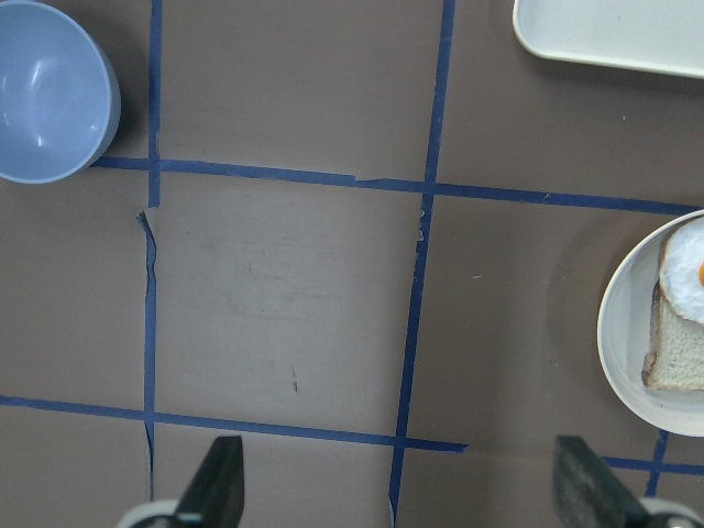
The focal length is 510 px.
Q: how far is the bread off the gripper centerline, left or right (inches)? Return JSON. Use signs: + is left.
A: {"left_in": -10.2}
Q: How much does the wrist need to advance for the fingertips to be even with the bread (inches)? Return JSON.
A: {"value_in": 10.8}
